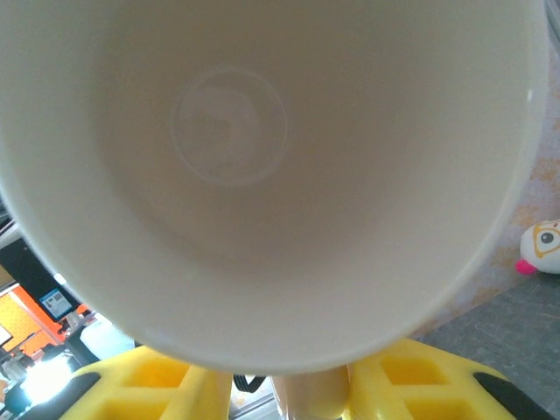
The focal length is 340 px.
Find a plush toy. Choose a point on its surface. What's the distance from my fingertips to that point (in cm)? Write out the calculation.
Where the fingertips would meet: pixel (284, 335), depth ≈ 9.3 cm
Plush toy: pixel (539, 248), depth ≈ 60.6 cm
Forward = object depth - fingertip depth = 60.6 - 9.3 = 51.3 cm
Right of the fingertips ≈ 45.8 cm
Down from the fingertips ≈ 4.0 cm
Total distance = sqrt(forward^2 + right^2 + down^2) = sqrt(51.3^2 + 45.8^2 + 4.0^2) = 68.9 cm
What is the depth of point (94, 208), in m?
0.067
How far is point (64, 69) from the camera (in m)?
0.067
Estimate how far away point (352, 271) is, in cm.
7.0
